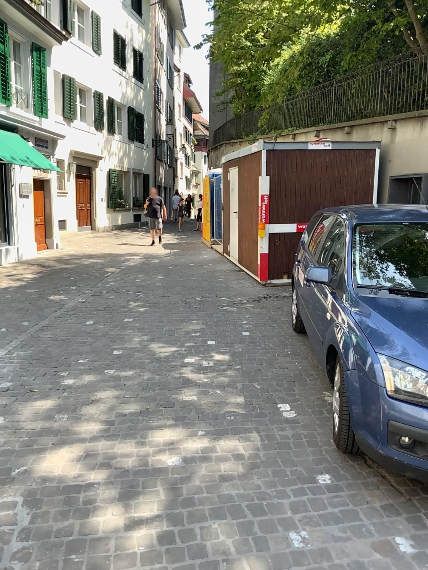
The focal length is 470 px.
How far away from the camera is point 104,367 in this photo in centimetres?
441

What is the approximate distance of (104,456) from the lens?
2.85 m

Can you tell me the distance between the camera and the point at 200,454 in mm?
2871

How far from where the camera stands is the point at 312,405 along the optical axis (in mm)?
3557

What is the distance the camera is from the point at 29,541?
2164mm

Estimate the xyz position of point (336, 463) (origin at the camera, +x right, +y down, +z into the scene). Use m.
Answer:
(0.71, 1.05, 2.77)

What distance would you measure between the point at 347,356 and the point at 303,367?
6.05 feet

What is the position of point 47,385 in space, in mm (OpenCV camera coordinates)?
(-1413, 857, 3990)

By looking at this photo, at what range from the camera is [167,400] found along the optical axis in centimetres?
366

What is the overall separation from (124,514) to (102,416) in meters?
1.13

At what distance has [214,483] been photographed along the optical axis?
258 centimetres

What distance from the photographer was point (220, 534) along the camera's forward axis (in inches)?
86.7

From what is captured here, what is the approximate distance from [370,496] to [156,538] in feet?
3.67

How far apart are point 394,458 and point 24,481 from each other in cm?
197

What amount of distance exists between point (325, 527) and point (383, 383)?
744mm

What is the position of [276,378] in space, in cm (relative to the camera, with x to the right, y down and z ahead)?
(53, 82, 409)

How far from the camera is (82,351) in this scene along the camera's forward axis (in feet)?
15.9
